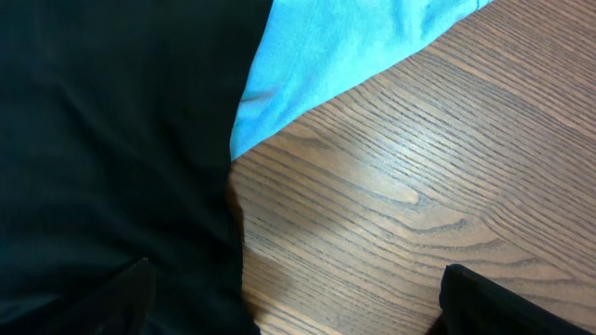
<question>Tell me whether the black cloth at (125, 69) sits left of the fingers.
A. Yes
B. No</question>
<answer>A</answer>
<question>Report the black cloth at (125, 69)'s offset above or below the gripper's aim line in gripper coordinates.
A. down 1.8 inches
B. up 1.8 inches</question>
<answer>B</answer>
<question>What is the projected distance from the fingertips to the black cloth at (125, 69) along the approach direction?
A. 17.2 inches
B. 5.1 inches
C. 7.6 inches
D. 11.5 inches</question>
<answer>B</answer>
